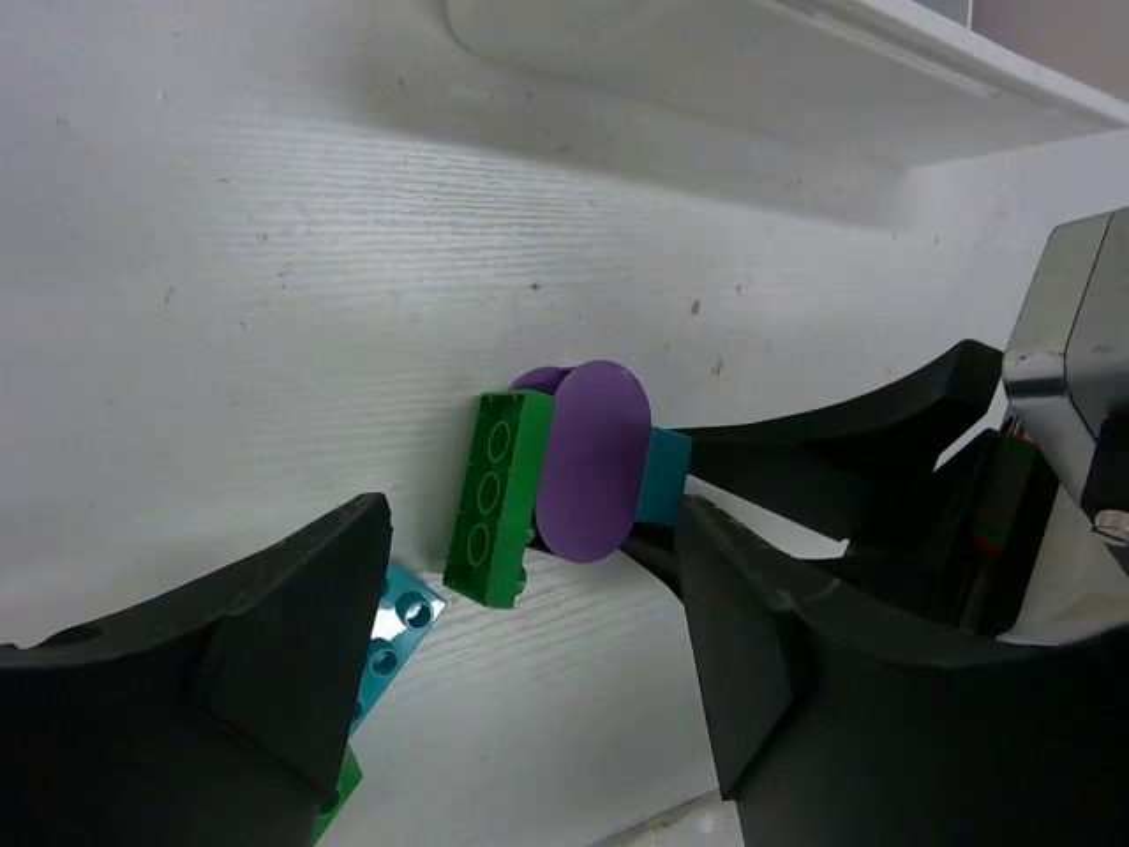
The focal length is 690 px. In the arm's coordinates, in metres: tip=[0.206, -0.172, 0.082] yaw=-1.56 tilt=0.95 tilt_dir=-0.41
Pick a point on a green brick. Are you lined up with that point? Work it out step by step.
Green brick: at (484, 572)
Where the gripper would land if lowered vertically: (425, 474)
Gap right in the image ~ 0.007 m
Gap up in the image ~ -0.026 m
Image right, in the arm's axes = (cos(yaw), sin(yaw)) = (cos(-1.56), sin(-1.56)) = (0.011, -1.000)
Image up, in the arm's axes = (-sin(yaw), cos(yaw)) = (1.000, 0.011)
Move = gap right * image right + gap up * image up = 0.007 * (0.011, -1.000) + (-0.026) * (1.000, 0.011) = (-0.026, -0.007) m
Target = tip + move = (0.206, -0.172) + (-0.026, -0.007) = (0.180, -0.179) m
Length of the move = sqrt((-0.026)**2 + (-0.007)**2) = 0.027 m
Lined up (within 0.02 m)? 0.027 >= 0.02, so no
